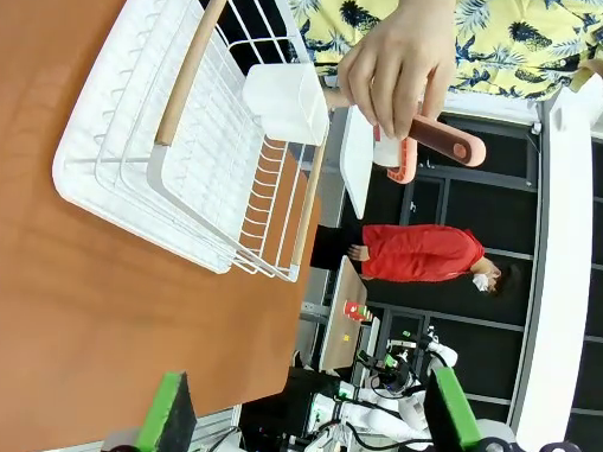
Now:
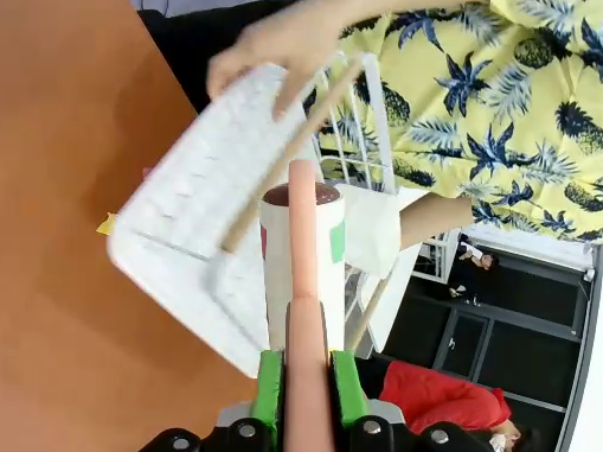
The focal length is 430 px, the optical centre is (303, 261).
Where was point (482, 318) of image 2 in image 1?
[438, 179]
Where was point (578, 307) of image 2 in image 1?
[530, 159]
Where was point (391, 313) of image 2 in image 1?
[366, 181]
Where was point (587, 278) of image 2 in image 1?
[534, 131]
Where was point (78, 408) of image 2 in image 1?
[174, 298]
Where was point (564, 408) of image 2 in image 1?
[531, 255]
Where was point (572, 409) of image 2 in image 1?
[539, 256]
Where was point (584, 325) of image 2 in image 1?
[538, 176]
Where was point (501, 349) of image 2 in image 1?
[461, 206]
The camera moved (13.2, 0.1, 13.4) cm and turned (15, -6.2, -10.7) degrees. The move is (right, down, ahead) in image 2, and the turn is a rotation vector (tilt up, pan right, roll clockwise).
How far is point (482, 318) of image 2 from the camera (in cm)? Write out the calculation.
In image 1: (438, 179)
Lens distortion: too large to triangulate
Estimated depth ≈ 510.8 cm
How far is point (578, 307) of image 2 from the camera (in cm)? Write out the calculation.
In image 1: (530, 159)
Lens distortion: too large to triangulate
Estimated depth ≈ 469.7 cm
